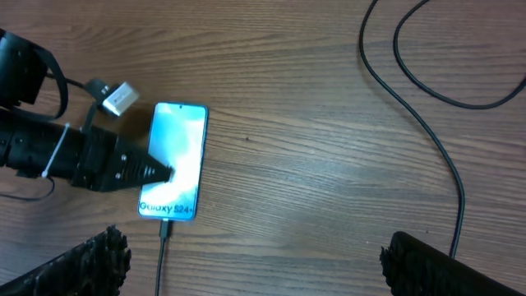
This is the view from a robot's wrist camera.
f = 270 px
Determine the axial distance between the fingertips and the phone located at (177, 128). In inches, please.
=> ~11.0 in
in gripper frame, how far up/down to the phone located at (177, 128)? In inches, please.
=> 2.4 in down
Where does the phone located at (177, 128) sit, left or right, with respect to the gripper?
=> left
